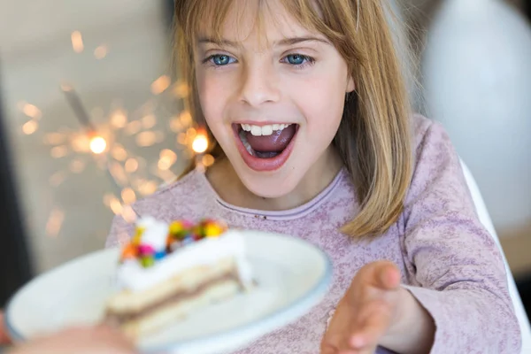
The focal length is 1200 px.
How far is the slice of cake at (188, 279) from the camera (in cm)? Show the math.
Endpoints: (117, 278), (252, 278)
True size ≈ 8.0 cm
Size in pixels = 252 − 117 = 135 px
Depth = focal length × true size / size in pixels = 1200 × 8.0 / 135 = 71.1 cm
